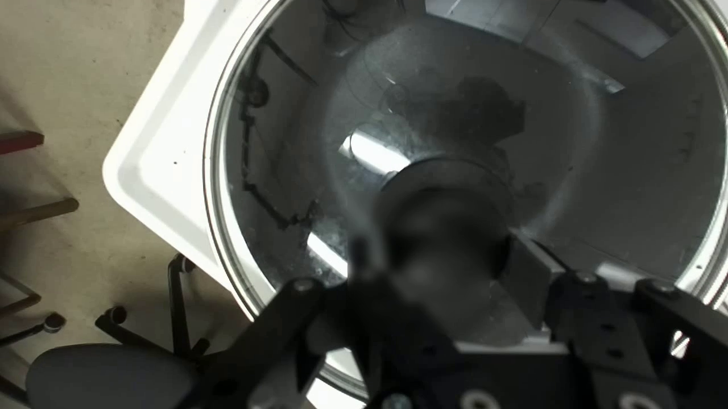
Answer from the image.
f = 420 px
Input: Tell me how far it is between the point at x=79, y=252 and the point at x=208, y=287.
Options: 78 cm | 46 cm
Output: 46 cm
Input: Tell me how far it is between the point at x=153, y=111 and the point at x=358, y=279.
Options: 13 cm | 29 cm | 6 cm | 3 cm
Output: 29 cm
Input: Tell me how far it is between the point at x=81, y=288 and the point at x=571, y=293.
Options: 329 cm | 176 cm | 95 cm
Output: 176 cm
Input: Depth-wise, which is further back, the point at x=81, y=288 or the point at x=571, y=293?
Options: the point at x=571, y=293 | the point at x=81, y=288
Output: the point at x=81, y=288
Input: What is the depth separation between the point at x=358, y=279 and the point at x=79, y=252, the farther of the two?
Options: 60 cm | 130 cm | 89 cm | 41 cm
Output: 130 cm
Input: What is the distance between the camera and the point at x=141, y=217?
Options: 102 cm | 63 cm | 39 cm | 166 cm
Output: 39 cm
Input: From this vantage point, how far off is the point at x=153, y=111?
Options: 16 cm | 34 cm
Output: 34 cm
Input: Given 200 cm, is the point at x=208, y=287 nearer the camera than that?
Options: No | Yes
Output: Yes
